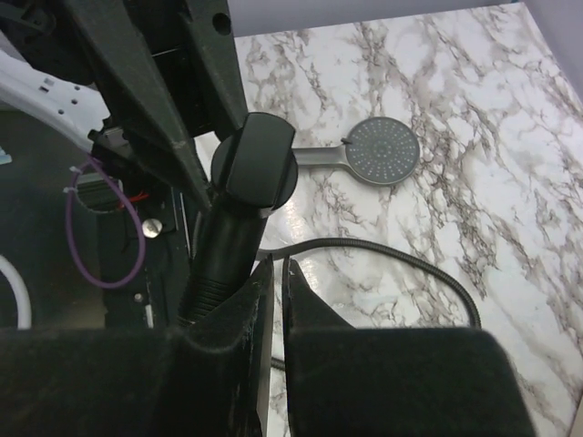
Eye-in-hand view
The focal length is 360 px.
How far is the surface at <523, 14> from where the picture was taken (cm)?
72.2

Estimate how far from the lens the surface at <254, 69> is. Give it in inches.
25.0

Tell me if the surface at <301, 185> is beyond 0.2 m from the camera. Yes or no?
yes

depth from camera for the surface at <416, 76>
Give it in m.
0.654

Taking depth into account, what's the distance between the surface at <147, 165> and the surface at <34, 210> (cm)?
45.8

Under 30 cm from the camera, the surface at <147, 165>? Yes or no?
yes

